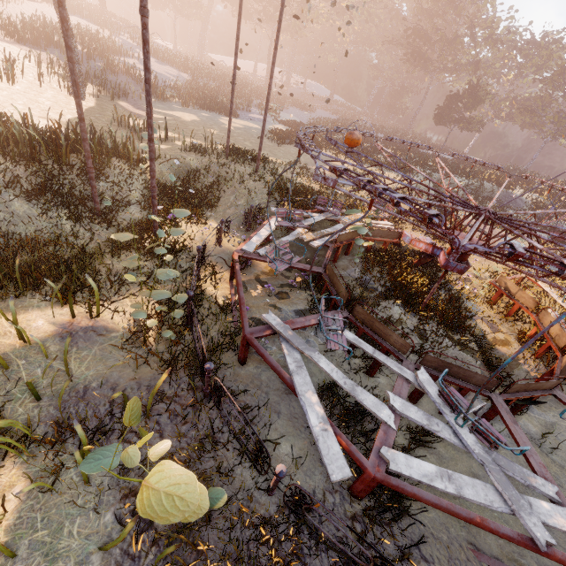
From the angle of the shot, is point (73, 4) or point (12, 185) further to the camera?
point (73, 4)

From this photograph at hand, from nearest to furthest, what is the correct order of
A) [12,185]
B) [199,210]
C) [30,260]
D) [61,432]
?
1. [61,432]
2. [30,260]
3. [12,185]
4. [199,210]

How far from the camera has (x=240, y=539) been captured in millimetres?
3900

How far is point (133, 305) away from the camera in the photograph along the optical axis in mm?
6418

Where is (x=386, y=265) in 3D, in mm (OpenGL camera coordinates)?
(3881, 644, -10570)

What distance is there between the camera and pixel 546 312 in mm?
8508

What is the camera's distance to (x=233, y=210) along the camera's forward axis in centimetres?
1245

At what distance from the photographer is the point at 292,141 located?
76.5 feet

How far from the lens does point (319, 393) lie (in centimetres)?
593

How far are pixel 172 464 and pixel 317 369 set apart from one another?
4580mm

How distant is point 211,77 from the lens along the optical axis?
4266cm

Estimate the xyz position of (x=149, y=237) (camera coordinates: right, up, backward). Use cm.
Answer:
(-434, 148, -922)

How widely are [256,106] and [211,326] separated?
39722 mm

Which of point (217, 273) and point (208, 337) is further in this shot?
point (217, 273)

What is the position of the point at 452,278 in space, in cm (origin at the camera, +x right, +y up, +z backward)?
(649, 19, -1085)

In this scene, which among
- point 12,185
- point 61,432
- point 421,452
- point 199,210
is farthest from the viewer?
point 199,210

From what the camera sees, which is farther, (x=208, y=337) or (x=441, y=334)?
(x=441, y=334)

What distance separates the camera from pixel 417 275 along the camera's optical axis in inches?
389

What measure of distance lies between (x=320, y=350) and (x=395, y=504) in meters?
3.30

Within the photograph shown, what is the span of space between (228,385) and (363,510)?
3074 mm

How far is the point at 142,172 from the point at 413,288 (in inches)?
450

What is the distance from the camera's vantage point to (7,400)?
4.46 m

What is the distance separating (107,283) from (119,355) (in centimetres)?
233
